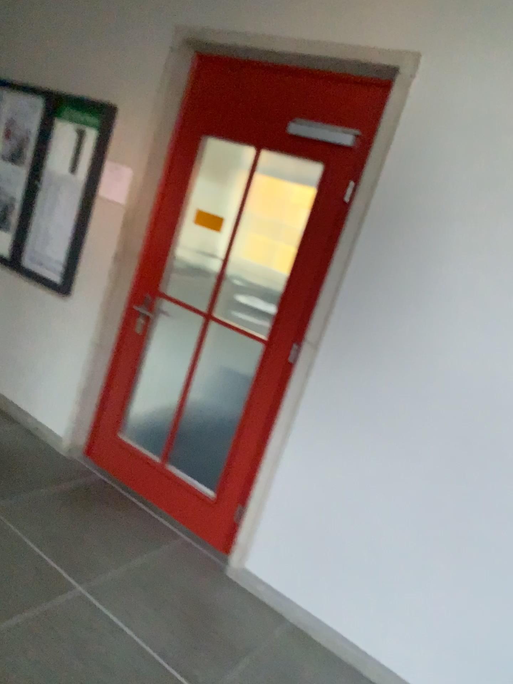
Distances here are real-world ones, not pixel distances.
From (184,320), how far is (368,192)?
1237 millimetres

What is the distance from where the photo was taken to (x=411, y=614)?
7.45 feet

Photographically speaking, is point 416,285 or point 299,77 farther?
point 299,77

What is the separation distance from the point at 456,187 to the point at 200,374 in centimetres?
153

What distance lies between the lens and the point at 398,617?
2301 millimetres

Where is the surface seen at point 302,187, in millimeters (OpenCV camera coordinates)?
(218, -695, 2635)

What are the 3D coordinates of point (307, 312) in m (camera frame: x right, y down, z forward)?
(0.24, -0.10, 2.60)

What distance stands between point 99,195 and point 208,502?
6.03ft

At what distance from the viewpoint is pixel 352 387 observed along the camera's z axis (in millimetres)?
2424

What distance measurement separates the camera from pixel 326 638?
95.4 inches

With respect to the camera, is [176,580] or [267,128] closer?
[176,580]

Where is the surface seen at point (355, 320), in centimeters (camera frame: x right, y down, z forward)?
(43, -6, 242)

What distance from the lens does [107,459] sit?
129 inches

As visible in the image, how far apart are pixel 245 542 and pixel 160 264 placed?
1543 mm

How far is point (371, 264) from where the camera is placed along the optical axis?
2.38 meters

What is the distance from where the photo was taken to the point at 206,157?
2922 mm

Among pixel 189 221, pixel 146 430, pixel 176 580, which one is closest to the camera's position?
pixel 176 580

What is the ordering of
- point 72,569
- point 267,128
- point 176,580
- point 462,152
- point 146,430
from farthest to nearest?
point 146,430 → point 267,128 → point 176,580 → point 72,569 → point 462,152

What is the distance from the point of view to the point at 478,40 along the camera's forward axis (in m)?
2.15

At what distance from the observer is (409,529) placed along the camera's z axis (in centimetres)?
228

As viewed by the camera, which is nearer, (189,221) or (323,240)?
(323,240)

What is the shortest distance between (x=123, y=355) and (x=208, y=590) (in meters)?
1.35

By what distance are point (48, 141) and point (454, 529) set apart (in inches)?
123
